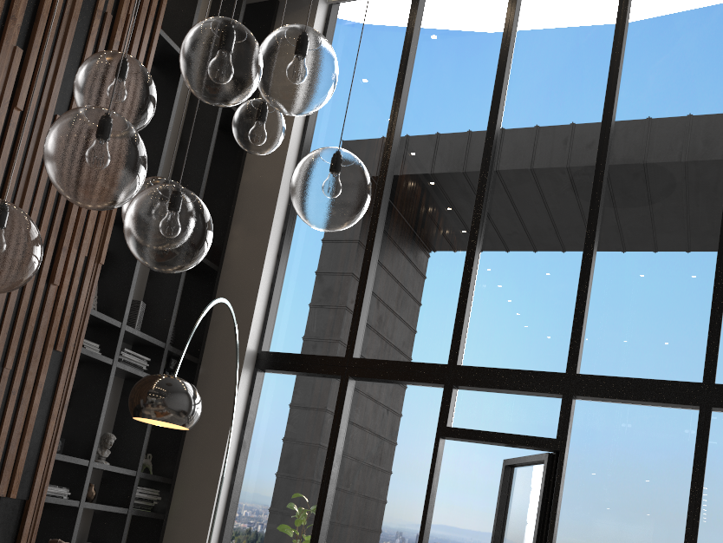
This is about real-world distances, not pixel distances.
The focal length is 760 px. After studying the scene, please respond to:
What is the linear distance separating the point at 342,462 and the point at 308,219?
153 inches

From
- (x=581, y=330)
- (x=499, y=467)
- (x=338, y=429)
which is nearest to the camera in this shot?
(x=581, y=330)

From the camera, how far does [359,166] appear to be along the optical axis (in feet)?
7.28

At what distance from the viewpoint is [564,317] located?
18.1 ft

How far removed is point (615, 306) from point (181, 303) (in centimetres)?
354

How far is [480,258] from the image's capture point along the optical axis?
5.96m

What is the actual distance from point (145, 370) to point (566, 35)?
4208 mm

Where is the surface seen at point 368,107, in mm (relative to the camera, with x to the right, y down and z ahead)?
(51, -1388, 6944)

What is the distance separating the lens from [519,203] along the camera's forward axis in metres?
6.00

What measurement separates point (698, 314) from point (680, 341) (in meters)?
0.21

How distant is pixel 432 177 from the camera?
6.41m

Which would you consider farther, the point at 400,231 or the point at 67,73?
the point at 400,231

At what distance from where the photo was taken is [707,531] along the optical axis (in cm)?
460

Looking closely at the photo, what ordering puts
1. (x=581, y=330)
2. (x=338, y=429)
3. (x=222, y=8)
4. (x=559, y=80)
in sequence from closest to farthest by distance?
(x=581, y=330)
(x=338, y=429)
(x=559, y=80)
(x=222, y=8)

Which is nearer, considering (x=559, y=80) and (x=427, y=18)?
(x=559, y=80)

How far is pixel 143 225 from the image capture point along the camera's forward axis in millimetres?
2007

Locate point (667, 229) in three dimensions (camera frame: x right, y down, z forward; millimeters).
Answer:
(2119, -274, 5468)

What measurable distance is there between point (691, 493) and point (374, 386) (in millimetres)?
2380

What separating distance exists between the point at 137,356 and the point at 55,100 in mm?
1905

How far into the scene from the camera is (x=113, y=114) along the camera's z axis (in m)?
1.84

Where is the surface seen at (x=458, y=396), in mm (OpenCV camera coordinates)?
(721, 924, 5598)

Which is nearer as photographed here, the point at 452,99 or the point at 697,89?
the point at 697,89

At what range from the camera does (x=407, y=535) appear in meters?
5.34
